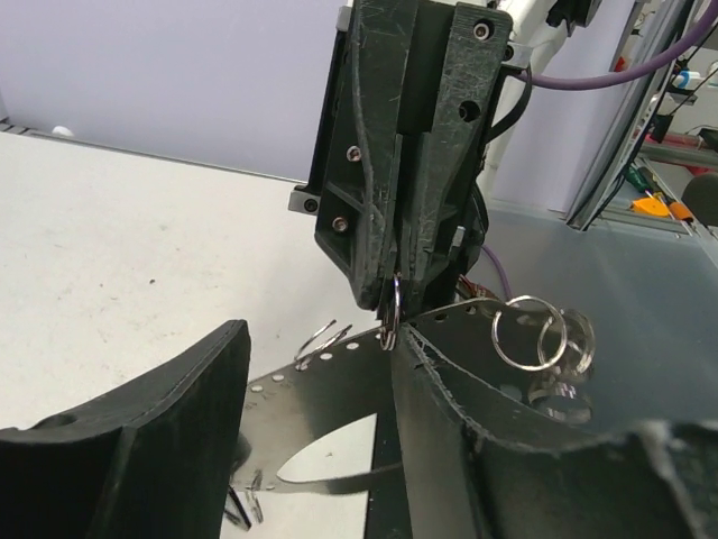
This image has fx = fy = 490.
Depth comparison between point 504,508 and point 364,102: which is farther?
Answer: Point 364,102, it's more distant.
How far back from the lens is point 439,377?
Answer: It's roughly 9.8 centimeters from the lens.
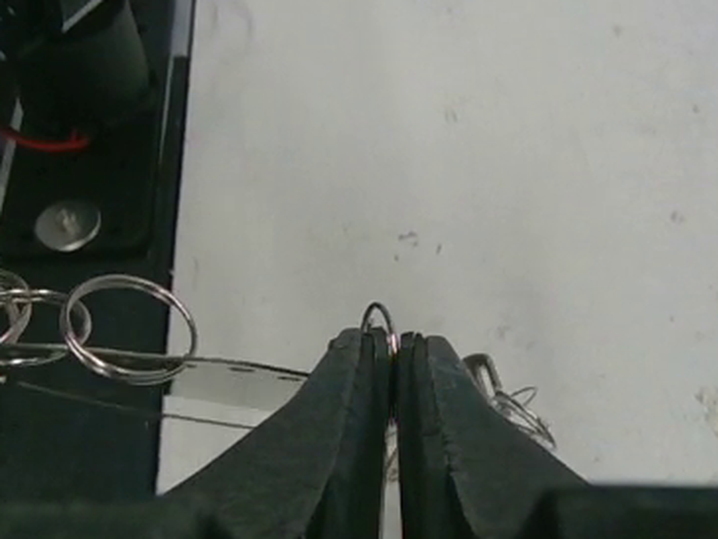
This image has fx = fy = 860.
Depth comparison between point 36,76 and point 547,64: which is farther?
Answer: Point 547,64, it's more distant.
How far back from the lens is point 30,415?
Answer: It's roughly 35.5 centimeters from the lens.
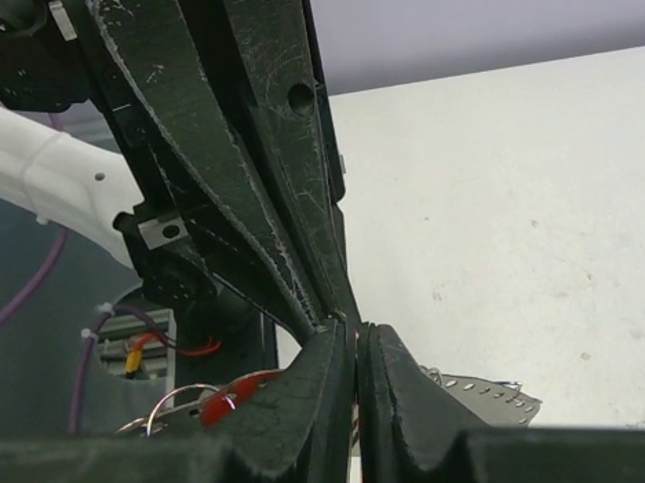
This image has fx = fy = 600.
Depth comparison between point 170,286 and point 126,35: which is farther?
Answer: Point 170,286, it's more distant.
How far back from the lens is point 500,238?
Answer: It's roughly 53.0 centimeters from the lens.
